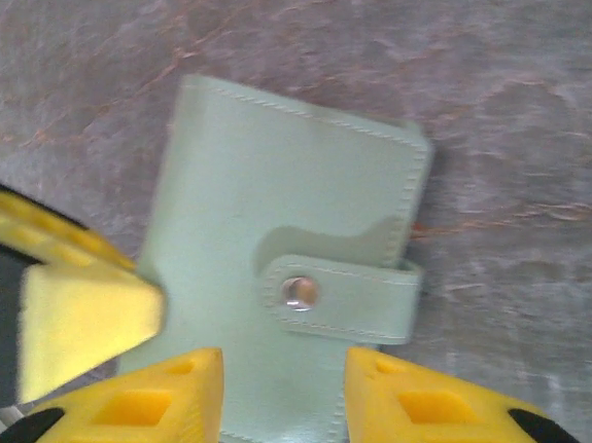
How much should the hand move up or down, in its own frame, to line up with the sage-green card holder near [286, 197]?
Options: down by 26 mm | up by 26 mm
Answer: up by 26 mm
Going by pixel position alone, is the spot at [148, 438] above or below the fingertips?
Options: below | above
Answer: below
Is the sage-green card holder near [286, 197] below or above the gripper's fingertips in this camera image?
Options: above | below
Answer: above
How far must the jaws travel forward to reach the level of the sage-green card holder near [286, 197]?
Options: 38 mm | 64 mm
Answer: 38 mm
